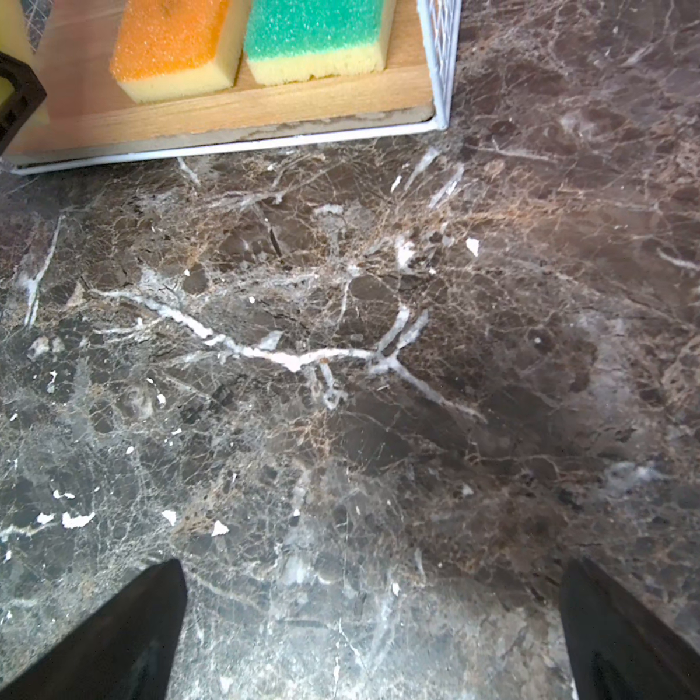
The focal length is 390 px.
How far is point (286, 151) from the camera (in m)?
0.216
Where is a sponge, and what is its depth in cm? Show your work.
Location: (305, 37)
Endpoints: (245, 42), (388, 42)
Apparent size = 388 − 245 = 143 px
True size ≈ 6.9 cm
Depth = focal length × true size / apparent size = 390 × 6.9 / 143 = 18.8 cm
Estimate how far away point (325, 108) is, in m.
0.194
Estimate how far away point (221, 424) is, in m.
0.191
